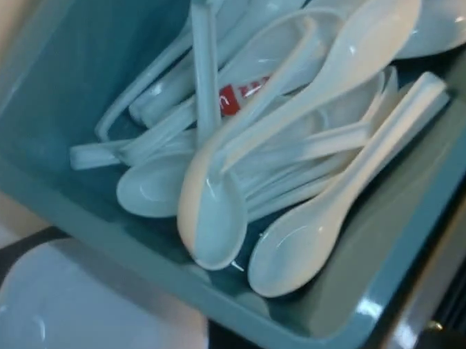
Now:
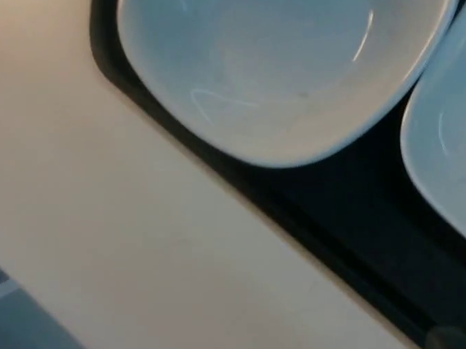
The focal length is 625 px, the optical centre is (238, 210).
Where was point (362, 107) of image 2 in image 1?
out of view
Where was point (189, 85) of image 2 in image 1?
out of view
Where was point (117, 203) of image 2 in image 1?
out of view
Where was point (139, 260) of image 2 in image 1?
out of view
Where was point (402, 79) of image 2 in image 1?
out of view
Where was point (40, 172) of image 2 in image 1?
out of view
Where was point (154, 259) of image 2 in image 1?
out of view
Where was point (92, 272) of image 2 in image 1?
out of view
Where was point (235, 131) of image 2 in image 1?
out of view
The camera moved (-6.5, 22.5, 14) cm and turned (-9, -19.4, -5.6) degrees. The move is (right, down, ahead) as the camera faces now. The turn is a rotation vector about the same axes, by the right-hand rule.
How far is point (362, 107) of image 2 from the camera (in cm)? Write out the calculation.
In image 1: out of view, so can't triangulate
Depth by eye ≈ 25.3 cm
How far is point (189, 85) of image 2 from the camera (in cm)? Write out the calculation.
In image 1: out of view, so can't triangulate
Depth by eye ≈ 28.4 cm
